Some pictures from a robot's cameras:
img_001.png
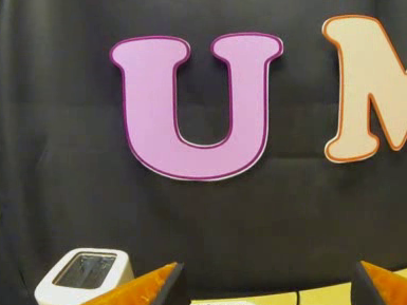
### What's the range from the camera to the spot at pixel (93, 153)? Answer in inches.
24.6in

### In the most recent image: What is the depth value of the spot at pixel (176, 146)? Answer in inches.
24.1in

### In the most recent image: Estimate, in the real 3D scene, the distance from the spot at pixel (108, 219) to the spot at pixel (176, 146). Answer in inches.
8.8in

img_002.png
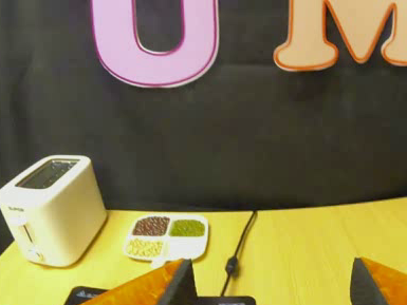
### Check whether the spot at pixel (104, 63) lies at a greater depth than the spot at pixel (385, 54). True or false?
True

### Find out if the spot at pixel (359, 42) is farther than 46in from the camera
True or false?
False

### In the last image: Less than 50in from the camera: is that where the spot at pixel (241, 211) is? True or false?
True

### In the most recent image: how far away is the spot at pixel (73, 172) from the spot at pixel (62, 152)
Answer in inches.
6.7in

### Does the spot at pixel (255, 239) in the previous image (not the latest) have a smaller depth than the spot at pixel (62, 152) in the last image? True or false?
True

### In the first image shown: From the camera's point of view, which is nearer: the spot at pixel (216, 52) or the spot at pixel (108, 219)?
The spot at pixel (216, 52)

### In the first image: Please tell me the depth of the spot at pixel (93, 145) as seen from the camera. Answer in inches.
24.4in

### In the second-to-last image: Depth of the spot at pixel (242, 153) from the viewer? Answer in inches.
23.7in

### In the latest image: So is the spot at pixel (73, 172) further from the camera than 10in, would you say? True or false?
True

